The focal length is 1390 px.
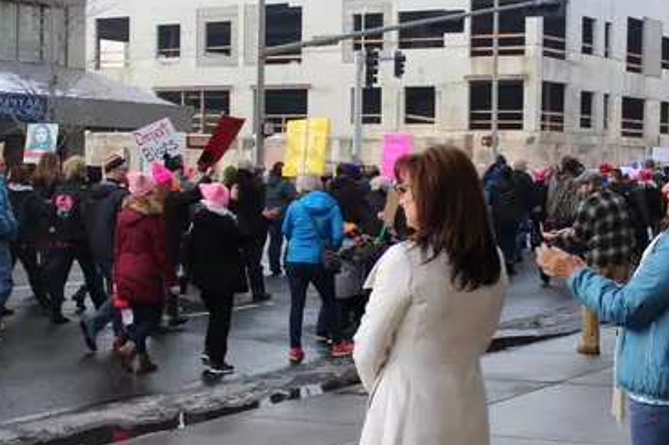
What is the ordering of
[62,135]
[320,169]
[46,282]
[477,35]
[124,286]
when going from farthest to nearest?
[477,35] → [62,135] → [320,169] → [46,282] → [124,286]

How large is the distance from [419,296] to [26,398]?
717cm

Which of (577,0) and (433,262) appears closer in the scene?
(433,262)

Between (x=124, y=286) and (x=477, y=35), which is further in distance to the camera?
(x=477, y=35)

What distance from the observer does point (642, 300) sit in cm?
480

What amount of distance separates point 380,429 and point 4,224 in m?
9.39

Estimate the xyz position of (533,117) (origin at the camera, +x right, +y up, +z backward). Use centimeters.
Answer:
(789, 418, -5509)

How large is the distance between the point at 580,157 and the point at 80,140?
27.7 meters

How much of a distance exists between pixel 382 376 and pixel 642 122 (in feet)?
200

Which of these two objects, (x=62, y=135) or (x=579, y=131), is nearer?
(x=62, y=135)

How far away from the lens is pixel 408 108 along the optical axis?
57.6 meters

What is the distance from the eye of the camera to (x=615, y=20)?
60.5m

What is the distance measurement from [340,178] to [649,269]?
953 cm

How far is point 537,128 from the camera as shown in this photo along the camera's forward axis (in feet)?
181

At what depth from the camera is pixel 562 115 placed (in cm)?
5722

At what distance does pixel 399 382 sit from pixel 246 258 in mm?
13975

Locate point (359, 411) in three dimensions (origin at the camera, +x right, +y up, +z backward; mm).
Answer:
(181, -1394, -10254)

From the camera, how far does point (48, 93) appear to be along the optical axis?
33.4 meters

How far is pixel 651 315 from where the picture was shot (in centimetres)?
482

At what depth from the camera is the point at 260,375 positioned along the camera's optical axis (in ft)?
40.2

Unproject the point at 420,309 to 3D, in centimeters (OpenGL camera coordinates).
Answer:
(28, -28, -444)

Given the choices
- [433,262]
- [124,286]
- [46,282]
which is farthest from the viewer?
[46,282]

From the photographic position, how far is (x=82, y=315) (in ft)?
52.2
